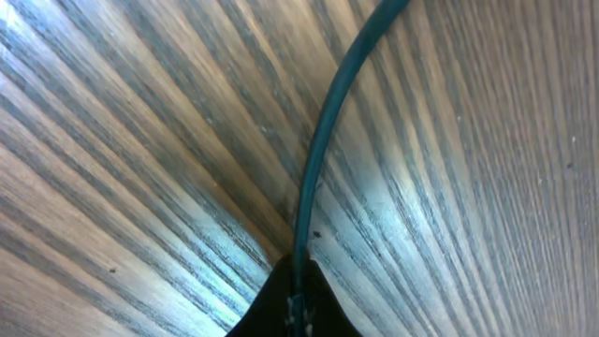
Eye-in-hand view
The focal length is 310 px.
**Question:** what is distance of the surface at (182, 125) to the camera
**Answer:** 2.8 inches

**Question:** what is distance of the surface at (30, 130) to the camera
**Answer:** 2.5 inches

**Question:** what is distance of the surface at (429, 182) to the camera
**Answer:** 3.5 inches

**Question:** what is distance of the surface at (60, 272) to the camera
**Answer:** 3.2 inches

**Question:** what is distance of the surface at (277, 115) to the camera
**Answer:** 2.9 inches

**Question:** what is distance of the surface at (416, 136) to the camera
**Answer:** 3.2 inches

